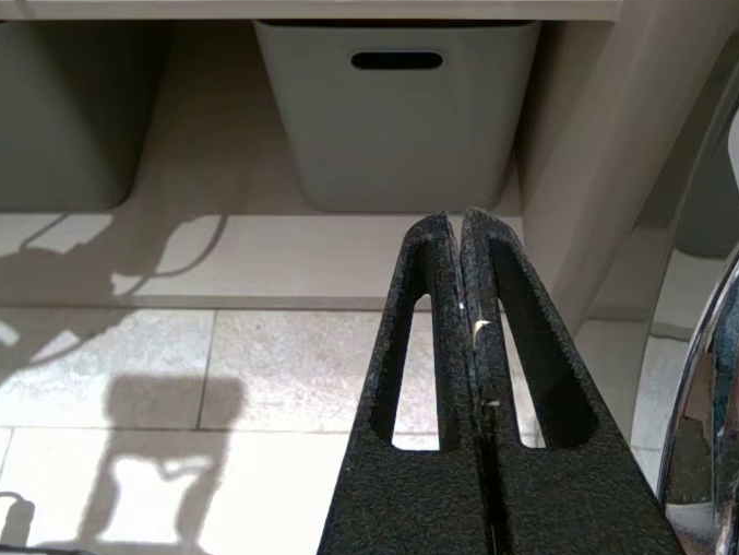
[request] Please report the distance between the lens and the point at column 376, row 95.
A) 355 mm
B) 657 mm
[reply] B
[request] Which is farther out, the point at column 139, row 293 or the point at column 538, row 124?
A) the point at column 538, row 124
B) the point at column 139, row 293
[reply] B
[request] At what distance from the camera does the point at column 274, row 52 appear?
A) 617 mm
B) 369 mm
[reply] A
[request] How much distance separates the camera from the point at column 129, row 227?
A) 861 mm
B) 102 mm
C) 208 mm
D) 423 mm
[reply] A
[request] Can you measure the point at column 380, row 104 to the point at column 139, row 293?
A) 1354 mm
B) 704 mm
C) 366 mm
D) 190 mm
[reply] C
